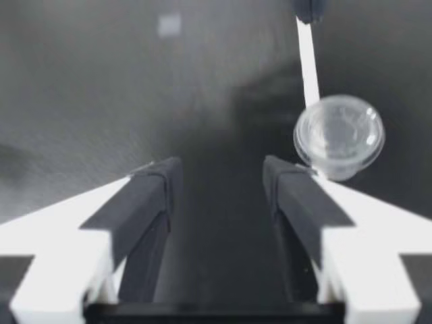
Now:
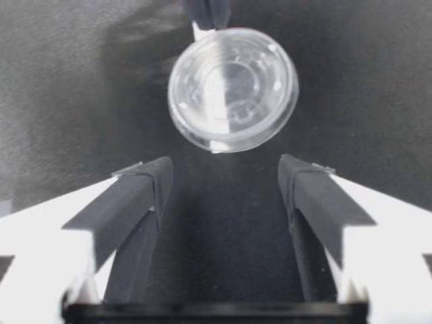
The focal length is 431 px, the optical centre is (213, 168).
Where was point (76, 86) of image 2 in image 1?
[209, 125]
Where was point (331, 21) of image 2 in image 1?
[407, 99]
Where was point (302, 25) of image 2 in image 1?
[385, 100]
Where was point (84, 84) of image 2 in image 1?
[215, 124]
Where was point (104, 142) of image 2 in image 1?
[228, 165]
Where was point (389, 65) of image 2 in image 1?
out of view
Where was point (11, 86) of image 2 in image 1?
[159, 119]
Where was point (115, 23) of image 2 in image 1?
[242, 84]
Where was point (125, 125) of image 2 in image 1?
[245, 156]
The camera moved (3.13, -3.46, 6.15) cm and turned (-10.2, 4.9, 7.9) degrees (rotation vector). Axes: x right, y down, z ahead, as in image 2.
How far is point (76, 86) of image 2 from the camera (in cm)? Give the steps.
In image 1: (209, 125)
Lens distortion: small
With the camera's turn undone = (209, 125) rotated by (10.2, -4.9, -7.9) degrees = (160, 49)
Parallax in x = 160 − 76 = 84 px
Pixels from centre = 160 − 213 = -53 px
Depth = (focal length × move right − pixels from centre × move ahead) ÷ parallax = (431 × 3.13 − (-53) × 6.15) ÷ 84 = (1349.03 − (-325.95)) ÷ 84 = 1674.98 ÷ 84 = 19.9 cm
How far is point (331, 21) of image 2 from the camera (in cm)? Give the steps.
In image 1: (407, 99)
Lens distortion: small
With the camera's turn undone = (407, 99) rotated by (10.2, -4.9, -7.9) degrees = (356, -3)
Parallax in x = 356 − 331 = 25 px
Pixels from centre = 356 − 213 = 143 px
Depth = (focal length × move right − pixels from centre × move ahead) ÷ parallax = (431 × 3.13 − 143 × 6.15) ÷ 25 = (1349.03 − 879.45) ÷ 25 = 469.58 ÷ 25 = 18.8 cm
